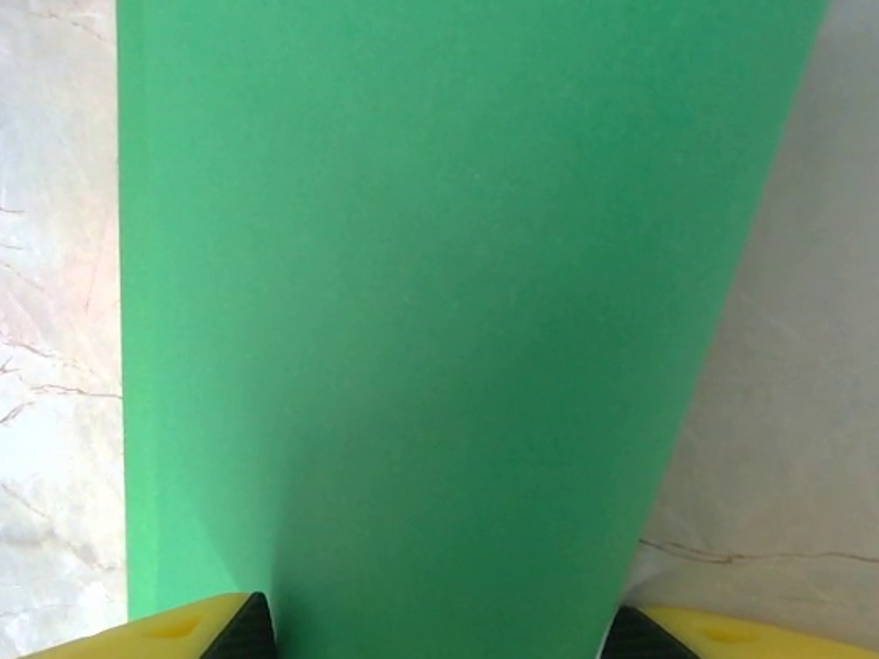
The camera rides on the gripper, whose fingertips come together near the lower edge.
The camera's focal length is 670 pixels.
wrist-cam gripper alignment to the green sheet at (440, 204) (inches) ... 0 to the left; 2 up
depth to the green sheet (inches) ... 3
